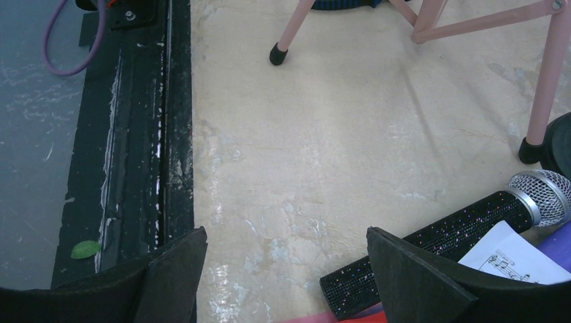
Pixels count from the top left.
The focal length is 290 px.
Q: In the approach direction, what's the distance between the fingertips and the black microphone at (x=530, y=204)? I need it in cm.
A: Around 7.0 cm
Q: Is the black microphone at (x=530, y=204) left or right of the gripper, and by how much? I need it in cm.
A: 20.4 cm right
